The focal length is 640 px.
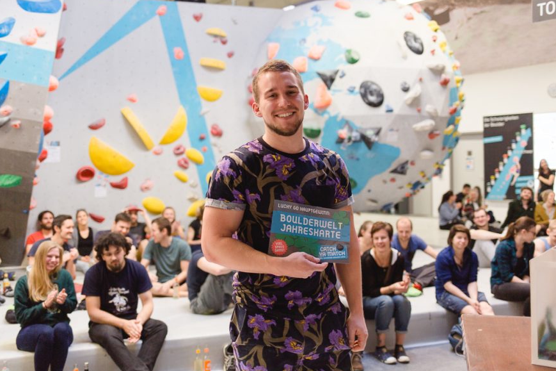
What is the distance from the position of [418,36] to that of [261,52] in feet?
6.45

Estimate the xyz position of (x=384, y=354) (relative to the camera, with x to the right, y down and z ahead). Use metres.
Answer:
(0.87, 1.37, 5.22)

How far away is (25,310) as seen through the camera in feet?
14.5

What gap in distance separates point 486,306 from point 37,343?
11.9 feet

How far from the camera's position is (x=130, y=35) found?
747 centimetres

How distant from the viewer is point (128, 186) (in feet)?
24.8

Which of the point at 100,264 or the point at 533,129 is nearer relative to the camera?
the point at 100,264

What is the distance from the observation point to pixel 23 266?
6737 millimetres

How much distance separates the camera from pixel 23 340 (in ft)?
14.4

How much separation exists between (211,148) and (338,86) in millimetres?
1855

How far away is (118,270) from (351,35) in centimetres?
400

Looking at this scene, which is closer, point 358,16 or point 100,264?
point 100,264

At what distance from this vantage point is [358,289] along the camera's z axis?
1.97 metres

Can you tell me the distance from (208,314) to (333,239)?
3.88 meters

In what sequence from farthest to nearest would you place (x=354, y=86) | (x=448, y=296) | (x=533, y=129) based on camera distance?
1. (x=533, y=129)
2. (x=354, y=86)
3. (x=448, y=296)

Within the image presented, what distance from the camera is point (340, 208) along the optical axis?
197cm

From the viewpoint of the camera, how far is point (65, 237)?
595 cm

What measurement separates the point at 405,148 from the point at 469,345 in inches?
213

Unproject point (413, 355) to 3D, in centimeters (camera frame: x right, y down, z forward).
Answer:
(114, 142, 538)

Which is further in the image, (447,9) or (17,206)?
(447,9)

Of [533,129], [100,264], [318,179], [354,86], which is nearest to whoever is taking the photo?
[318,179]

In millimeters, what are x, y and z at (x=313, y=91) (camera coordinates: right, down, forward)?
(401, -1054, 7142)

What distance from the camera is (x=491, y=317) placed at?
97.8 inches
